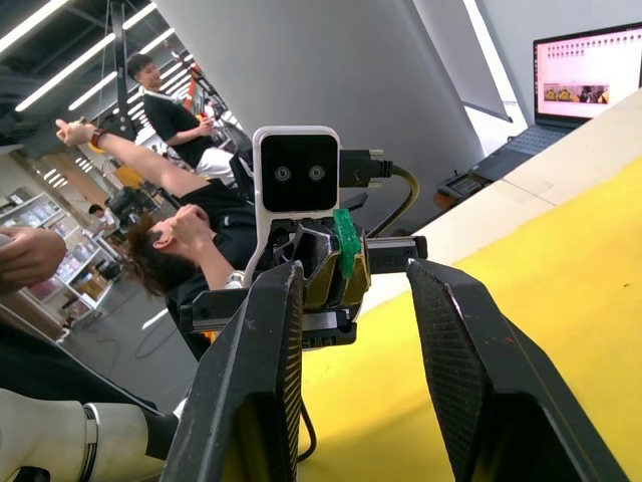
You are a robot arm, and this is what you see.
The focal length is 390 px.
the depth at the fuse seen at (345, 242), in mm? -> That's 113 mm.
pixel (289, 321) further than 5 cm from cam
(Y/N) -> Y
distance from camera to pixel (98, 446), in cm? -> Roughly 30.2 cm.
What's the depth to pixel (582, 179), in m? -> Close to 0.509 m.
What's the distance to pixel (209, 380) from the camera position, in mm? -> Estimated at 61 mm.
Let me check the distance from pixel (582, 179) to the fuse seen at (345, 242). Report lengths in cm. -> It's about 51.9 cm.
